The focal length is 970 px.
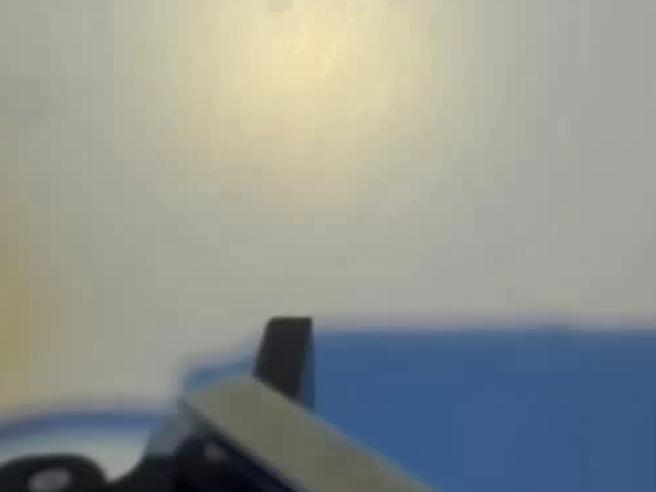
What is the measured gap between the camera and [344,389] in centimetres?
21.9

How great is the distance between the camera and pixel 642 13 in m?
0.207

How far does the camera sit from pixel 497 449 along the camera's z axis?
217 mm

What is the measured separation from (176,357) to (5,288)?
0.137ft

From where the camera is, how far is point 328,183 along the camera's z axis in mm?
217

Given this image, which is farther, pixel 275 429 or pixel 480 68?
pixel 480 68

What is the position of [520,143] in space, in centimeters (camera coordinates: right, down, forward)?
(4.3, -2.3, 21.2)

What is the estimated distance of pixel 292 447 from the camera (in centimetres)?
10.7

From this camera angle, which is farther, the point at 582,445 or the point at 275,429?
the point at 582,445

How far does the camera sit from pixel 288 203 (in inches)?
8.58

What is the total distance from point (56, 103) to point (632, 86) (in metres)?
0.129

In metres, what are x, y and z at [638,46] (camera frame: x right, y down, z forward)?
(0.068, -0.044, 0.208)

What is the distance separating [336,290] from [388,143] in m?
0.035

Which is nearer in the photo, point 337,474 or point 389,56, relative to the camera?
point 337,474

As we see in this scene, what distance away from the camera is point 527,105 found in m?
0.211

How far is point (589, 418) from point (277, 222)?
0.270ft

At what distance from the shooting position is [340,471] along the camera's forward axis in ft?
0.332

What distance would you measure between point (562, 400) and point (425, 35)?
3.42 inches

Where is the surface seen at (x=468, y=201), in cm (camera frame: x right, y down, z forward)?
(3.1, -1.0, 21.4)

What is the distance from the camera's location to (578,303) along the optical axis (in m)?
0.213

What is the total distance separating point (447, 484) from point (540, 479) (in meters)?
0.021
